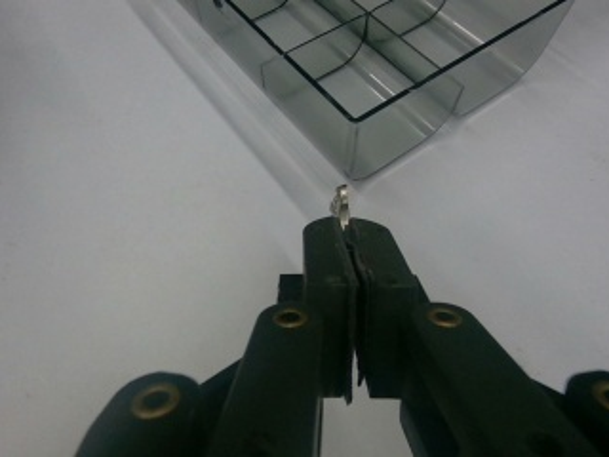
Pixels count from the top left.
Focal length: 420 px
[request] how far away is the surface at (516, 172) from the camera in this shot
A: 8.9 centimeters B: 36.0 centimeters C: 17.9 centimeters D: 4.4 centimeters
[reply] C: 17.9 centimeters
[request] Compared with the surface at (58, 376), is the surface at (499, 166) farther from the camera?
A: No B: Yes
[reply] B: Yes
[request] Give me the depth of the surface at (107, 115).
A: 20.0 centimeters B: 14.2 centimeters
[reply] A: 20.0 centimeters
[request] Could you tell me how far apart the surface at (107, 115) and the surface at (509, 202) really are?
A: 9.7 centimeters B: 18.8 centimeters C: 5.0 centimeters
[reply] B: 18.8 centimeters
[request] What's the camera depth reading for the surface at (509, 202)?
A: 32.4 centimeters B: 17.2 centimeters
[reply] B: 17.2 centimeters
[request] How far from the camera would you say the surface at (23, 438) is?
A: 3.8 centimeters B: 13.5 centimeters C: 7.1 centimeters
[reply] B: 13.5 centimeters
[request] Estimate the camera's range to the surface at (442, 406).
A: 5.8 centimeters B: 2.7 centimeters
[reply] A: 5.8 centimeters
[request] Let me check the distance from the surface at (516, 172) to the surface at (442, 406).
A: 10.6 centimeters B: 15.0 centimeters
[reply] B: 15.0 centimeters
